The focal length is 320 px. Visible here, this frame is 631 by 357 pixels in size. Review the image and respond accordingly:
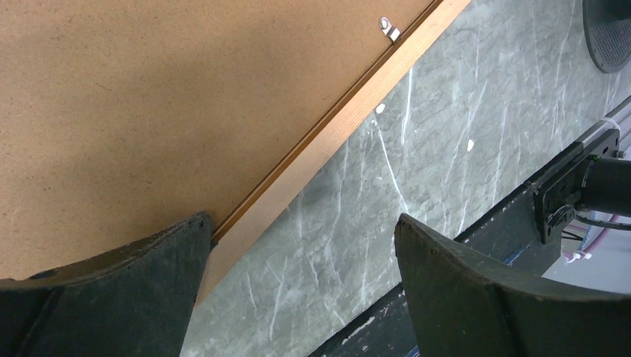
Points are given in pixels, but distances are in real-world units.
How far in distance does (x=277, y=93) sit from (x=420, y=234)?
0.098m

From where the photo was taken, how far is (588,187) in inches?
14.23

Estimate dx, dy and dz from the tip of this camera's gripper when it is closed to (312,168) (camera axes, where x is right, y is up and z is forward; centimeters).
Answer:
(0.5, 2.4, 2.4)

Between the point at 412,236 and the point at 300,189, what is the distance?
71mm

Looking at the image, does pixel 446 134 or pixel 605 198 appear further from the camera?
pixel 605 198

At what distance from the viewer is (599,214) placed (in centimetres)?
40.7

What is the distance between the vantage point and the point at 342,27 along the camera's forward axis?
175mm

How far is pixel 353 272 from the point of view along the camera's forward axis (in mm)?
222

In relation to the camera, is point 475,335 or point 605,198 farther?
point 605,198

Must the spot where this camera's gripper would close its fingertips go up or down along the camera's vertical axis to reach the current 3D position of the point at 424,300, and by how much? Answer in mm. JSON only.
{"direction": "down", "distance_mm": 23}

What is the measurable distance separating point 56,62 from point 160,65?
0.112 ft

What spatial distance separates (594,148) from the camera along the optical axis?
38.6cm

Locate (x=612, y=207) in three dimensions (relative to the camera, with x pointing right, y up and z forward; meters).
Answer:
(0.327, -0.030, 0.348)

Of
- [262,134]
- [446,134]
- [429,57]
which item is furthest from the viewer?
[446,134]

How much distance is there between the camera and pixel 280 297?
194 millimetres

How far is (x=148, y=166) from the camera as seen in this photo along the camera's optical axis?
13.7cm

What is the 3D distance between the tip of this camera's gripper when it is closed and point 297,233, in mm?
46

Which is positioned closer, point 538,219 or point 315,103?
point 315,103

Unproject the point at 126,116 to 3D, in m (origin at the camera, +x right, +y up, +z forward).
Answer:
(-0.076, 0.026, 0.129)

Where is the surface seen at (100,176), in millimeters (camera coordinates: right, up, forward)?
(-86, 2, 128)

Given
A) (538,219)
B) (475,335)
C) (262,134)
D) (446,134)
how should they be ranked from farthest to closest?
1. (538,219)
2. (446,134)
3. (262,134)
4. (475,335)

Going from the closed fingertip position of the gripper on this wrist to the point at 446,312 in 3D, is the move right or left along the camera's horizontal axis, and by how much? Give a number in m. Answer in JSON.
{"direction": "right", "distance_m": 0.043}

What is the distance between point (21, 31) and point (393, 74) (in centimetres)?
16.9

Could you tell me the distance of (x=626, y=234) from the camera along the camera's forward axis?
1.730 feet

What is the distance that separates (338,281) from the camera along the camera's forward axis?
216 mm

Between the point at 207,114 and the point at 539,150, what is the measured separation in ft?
1.120

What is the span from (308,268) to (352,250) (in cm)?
3.5
